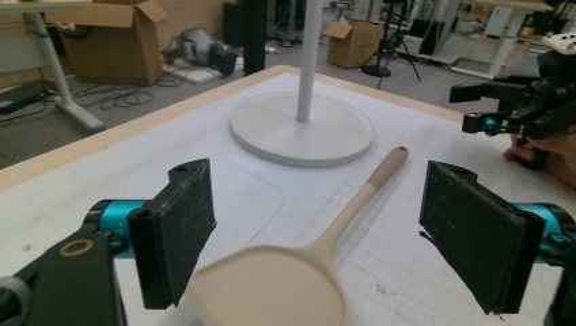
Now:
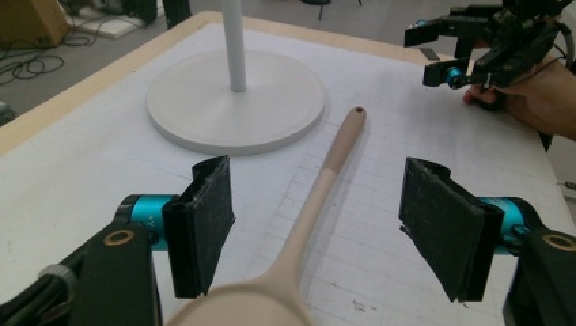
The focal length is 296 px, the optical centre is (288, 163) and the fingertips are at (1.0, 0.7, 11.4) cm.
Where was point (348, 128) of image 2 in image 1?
[391, 160]
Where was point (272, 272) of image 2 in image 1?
[312, 246]
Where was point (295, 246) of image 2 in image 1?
[332, 233]
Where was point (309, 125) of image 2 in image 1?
[357, 153]
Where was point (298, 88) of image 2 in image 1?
[351, 126]
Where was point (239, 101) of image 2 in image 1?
[302, 128]
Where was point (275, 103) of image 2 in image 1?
[331, 134]
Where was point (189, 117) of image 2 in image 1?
[261, 133]
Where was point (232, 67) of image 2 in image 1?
[301, 103]
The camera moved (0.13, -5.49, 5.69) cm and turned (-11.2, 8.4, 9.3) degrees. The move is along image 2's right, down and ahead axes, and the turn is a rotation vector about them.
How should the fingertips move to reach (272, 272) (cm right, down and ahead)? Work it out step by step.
Same point in image 1: (312, 246)
Lens distortion: small
Corrected for the turn = (312, 246) rotated by (11.2, -8.4, -9.3) degrees = (277, 185)
Disparity in y = 185 − 272 = -87 px
Pixels from centre = 185 − 163 = 22 px
Depth = (focal length × move down − pixels from centre × move ahead) ÷ disparity = (296 × (-5.49) − 22 × 5.69) ÷ (-87) = (-1625.04 − 125.18) ÷ (-87) = -1750.22 ÷ (-87) = 20.1 cm
Right of the camera = (x − centre x) × depth ÷ focal length = (272 − 288) × 20.1 ÷ 296 = -1.1 cm
Down from the camera = (y − centre y) × depth ÷ focal length = (272 − 163) × 20.1 ÷ 296 = 7.4 cm
Offset = (right, down, depth) − fingertips = (-1.1, 7.4, 20.1) − (1.0, 0.7, 11.4) = (-2.1, 6.7, 8.7) cm
Between the fingers? no
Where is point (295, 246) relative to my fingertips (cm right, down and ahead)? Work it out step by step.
Same point in image 1: (332, 233)
Lens distortion: small
Corrected for the turn = (332, 233) rotated by (11.2, -8.4, -9.3) degrees = (294, 169)
Disparity in y = 169 − 246 = -77 px
Pixels from centre = 169 − 163 = 6 px
Depth = (focal length × move down − pixels from centre × move ahead) ÷ disparity = (296 × (-5.49) − 6 × 5.69) ÷ (-77) = (-1625.04 − 34.14) ÷ (-77) = -1659.18 ÷ (-77) = 21.5 cm
Right of the camera = (x − centre x) × depth ÷ focal length = (295 − 288) × 21.5 ÷ 296 = 0.5 cm
Down from the camera = (y − centre y) × depth ÷ focal length = (246 − 163) × 21.5 ÷ 296 = 6.0 cm
Offset = (right, down, depth) − fingertips = (0.5, 6.0, 21.5) − (1.0, 0.7, 11.4) = (-0.5, 5.3, 10.1) cm
Between the fingers? no
